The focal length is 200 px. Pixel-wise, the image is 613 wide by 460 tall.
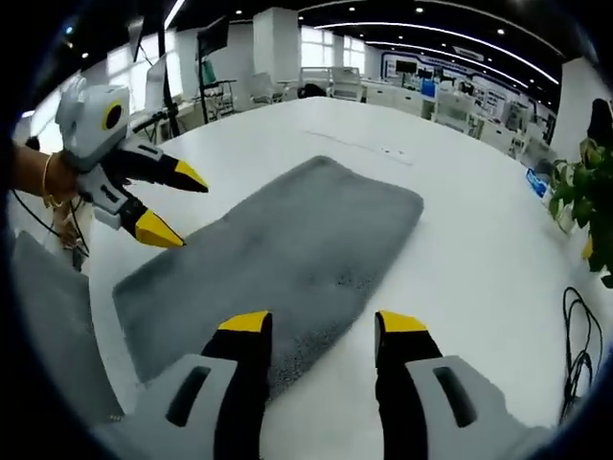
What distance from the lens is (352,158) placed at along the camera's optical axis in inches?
14.52

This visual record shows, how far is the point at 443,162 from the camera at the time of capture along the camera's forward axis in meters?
0.388

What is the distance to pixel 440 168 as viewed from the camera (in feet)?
1.186

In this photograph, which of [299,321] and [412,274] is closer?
[299,321]

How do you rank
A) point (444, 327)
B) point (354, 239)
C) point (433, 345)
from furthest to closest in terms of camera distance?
point (354, 239)
point (444, 327)
point (433, 345)

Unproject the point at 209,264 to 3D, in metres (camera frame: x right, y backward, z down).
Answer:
(-0.111, -0.186, 0.042)

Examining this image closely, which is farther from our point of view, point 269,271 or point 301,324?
point 269,271

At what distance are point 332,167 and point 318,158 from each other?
0.033 meters

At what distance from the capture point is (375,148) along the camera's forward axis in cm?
41.5

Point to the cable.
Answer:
[579, 334]

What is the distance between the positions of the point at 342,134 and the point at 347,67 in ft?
8.549

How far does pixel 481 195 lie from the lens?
0.295 meters

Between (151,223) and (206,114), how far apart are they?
1987mm

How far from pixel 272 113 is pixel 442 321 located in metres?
0.802

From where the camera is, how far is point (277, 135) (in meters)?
0.472

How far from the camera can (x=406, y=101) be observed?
201.9 cm

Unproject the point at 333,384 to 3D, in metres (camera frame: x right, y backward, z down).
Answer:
(0.013, -0.114, 0.118)

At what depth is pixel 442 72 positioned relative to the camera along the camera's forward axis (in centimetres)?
343.9
